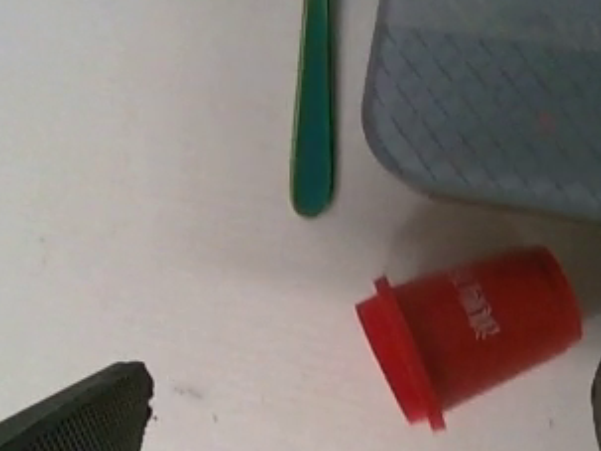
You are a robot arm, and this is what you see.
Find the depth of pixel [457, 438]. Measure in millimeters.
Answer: Around 182 mm.
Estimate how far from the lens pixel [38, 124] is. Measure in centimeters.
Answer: The depth is 22.1 cm.
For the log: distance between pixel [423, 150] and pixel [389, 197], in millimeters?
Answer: I'd say 49 mm.
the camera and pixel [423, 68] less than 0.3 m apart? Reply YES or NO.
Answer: YES
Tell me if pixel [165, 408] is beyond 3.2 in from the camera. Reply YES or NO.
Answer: YES
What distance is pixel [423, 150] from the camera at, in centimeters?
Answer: Depth: 14.2 cm.
